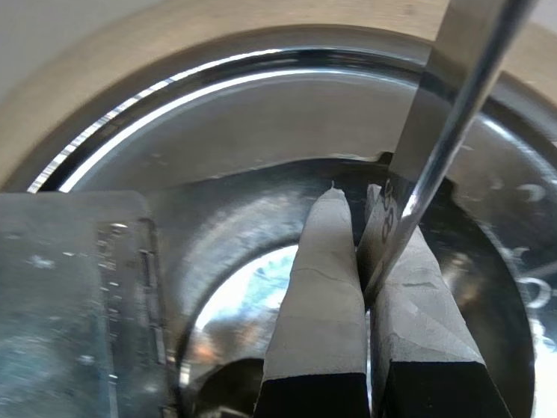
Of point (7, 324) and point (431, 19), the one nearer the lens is point (7, 324).
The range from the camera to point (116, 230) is 0.167m.
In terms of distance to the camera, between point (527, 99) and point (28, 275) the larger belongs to point (527, 99).
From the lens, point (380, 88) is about 0.189m away.
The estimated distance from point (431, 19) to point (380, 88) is 0.035m.
